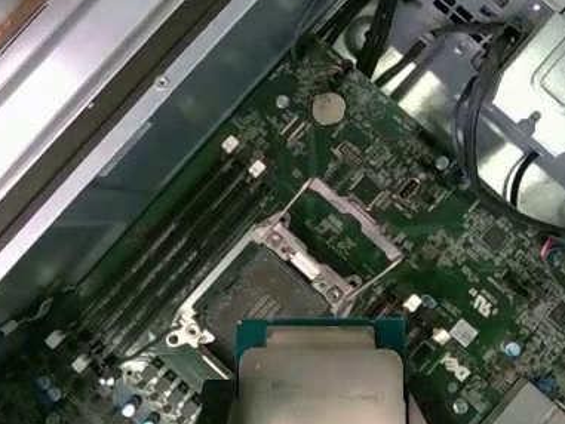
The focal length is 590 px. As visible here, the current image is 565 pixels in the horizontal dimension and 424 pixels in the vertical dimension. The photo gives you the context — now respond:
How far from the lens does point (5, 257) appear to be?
0.199m

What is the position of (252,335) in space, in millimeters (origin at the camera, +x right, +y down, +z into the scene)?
(-8, 33, 160)

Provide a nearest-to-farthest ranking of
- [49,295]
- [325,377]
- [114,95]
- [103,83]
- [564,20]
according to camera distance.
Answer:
1. [325,377]
2. [114,95]
3. [564,20]
4. [49,295]
5. [103,83]

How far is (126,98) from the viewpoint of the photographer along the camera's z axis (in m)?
0.199

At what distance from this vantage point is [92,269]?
1.152ft

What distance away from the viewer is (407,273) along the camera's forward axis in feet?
1.133

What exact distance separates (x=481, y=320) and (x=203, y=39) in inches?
9.35

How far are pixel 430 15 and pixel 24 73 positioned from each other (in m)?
0.262

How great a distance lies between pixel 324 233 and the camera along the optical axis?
0.346 meters

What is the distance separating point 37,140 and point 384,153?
0.218 metres

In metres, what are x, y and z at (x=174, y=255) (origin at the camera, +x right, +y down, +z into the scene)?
(-0.063, 0.025, 0.346)

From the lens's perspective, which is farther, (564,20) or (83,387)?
(83,387)

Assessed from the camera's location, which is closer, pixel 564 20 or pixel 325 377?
pixel 325 377

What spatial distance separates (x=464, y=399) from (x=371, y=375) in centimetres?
21.7

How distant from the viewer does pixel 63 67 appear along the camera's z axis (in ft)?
1.220

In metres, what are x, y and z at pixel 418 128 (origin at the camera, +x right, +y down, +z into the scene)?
(0.081, -0.050, 0.346)

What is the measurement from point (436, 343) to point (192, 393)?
143 mm

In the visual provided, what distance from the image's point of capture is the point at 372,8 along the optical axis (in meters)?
0.363

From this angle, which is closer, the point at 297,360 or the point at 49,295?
the point at 297,360

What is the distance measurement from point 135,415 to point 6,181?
6.53 inches

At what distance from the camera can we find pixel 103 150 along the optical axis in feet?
0.652

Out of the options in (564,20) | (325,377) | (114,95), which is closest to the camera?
(325,377)

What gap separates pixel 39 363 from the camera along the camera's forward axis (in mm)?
348
